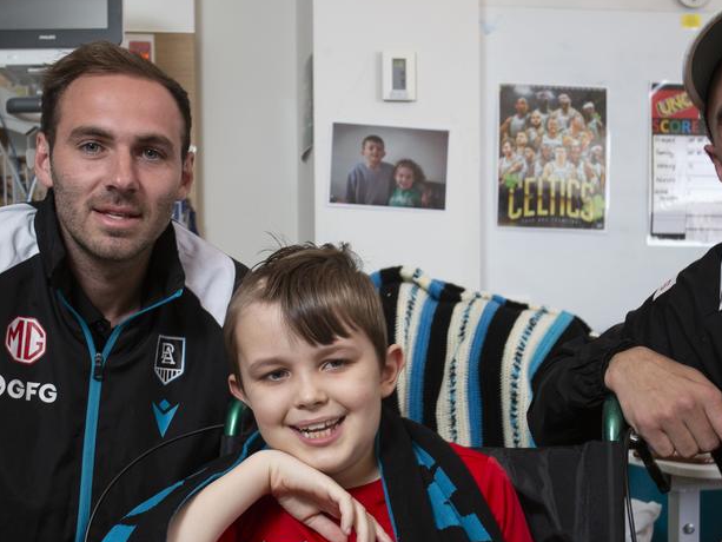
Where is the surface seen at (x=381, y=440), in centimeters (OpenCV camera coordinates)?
(3, 25, 131)

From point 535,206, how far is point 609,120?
1.31 feet

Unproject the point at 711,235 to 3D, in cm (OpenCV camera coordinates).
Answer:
(122, -12, 312)

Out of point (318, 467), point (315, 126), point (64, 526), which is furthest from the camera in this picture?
point (315, 126)

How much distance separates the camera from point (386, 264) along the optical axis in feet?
9.03

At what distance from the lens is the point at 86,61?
5.34ft

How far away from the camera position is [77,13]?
2.45 m

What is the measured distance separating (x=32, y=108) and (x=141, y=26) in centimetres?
66

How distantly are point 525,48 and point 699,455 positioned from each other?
6.46ft

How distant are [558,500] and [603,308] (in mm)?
1801

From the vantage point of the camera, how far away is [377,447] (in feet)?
4.27

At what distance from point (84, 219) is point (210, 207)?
65.0 inches

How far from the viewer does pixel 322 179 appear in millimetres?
2726

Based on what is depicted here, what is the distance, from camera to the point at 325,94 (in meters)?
2.73

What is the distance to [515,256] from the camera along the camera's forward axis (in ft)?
9.87

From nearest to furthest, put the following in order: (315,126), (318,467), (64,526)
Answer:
(318,467) → (64,526) → (315,126)

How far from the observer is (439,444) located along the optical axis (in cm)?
134

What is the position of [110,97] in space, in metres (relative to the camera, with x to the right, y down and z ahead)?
(-0.44, -0.30, 1.57)

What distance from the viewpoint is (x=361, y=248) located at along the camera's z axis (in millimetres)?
2743

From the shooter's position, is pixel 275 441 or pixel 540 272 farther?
pixel 540 272

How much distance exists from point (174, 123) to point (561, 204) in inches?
68.0

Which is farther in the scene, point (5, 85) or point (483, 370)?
point (5, 85)
